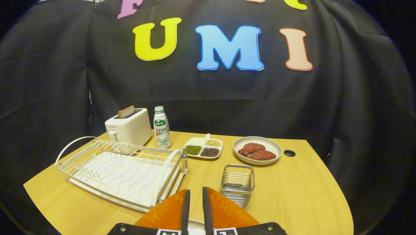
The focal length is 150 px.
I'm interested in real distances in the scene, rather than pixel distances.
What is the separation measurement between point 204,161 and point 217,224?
1.485 ft

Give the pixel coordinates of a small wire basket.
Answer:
[238, 184]

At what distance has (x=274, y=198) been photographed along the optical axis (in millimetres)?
317

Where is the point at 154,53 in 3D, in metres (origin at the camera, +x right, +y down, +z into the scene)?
(-0.294, -0.420, 0.752)

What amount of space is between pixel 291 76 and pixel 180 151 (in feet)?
2.30

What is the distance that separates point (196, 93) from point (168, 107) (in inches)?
7.27

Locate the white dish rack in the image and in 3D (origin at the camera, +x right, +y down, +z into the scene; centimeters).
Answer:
(124, 172), at (-27.3, 20.4, 41.6)

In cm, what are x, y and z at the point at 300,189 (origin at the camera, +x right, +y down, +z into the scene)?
(27.7, 22.9, 33.8)

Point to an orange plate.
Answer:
(229, 211)

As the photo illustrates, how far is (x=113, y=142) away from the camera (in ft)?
1.62

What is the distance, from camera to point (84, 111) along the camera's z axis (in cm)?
81.9

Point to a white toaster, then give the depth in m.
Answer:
[128,129], 0.512 m

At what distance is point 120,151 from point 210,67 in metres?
0.61

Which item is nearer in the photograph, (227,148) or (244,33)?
(227,148)

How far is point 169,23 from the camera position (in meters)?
0.69

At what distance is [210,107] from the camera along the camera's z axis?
81.0 centimetres

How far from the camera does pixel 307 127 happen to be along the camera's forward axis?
30.02 inches

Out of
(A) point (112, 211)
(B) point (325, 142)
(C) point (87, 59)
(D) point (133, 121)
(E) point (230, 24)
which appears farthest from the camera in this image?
(C) point (87, 59)

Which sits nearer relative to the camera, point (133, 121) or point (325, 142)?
point (133, 121)

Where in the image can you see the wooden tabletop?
(305, 202)

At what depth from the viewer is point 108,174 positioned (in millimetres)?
394

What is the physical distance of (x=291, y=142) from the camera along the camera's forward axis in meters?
0.64

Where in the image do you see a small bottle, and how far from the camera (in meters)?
(162,127), 0.576 meters
